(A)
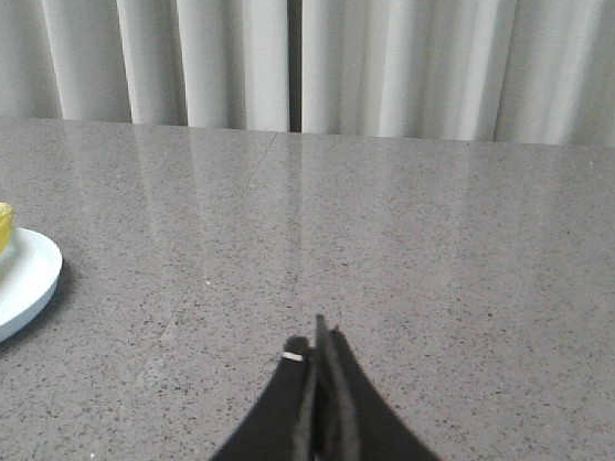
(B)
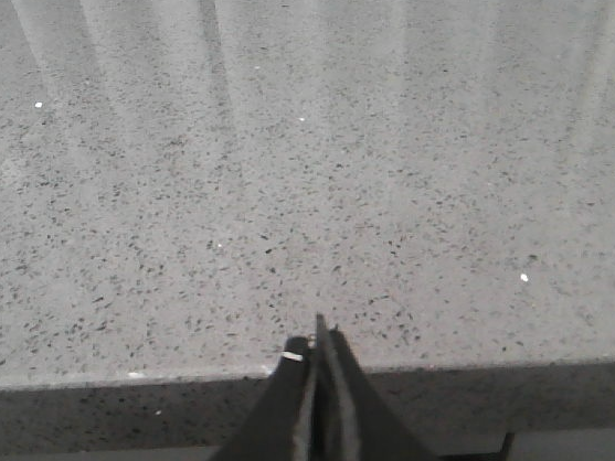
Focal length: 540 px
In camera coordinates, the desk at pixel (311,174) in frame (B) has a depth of 10 inches.
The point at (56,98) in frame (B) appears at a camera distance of 13 inches.
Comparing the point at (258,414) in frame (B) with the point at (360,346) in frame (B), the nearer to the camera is the point at (258,414) in frame (B).
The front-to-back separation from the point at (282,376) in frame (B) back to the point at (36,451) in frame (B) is 3 inches.
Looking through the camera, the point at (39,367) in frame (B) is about 7 inches away.
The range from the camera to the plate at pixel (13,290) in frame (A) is 17 inches.
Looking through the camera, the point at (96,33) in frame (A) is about 31 inches away.
